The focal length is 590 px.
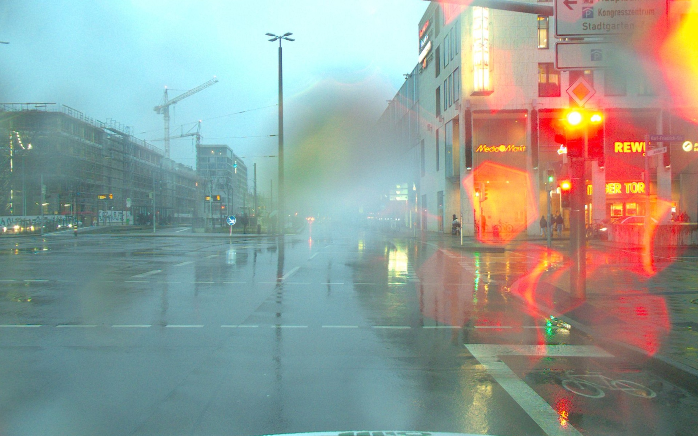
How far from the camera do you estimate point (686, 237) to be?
944 inches

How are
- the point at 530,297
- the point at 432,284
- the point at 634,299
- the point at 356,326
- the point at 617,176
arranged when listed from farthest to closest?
1. the point at 432,284
2. the point at 617,176
3. the point at 530,297
4. the point at 634,299
5. the point at 356,326

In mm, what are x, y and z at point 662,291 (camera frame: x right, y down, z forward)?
(5770, 1372, 11016)

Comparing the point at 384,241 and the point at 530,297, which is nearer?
the point at 530,297

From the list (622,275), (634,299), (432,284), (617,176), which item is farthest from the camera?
(432,284)

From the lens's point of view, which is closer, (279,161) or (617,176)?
(279,161)

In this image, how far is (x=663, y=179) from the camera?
45.3m

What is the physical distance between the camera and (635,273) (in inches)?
558

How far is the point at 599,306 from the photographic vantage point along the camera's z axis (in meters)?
10.0

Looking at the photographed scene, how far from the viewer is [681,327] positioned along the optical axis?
7751mm

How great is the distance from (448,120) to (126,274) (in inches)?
1547

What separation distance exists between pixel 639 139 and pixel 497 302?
17.4 m

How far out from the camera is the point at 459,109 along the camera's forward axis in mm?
46062

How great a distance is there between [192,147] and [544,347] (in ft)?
113

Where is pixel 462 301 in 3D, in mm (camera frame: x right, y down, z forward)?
(8317, 6346, 45145)

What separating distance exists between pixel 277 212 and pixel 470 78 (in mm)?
34190

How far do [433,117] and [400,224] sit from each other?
10.3m

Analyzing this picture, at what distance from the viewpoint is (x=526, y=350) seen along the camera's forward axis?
6693 mm

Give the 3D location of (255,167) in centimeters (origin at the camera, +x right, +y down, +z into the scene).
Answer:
(-669, -303, 3940)

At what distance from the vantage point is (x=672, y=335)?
7324 millimetres

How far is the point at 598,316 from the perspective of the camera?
8766 millimetres

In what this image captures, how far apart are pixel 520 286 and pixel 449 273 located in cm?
3875

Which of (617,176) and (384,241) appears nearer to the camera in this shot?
(617,176)
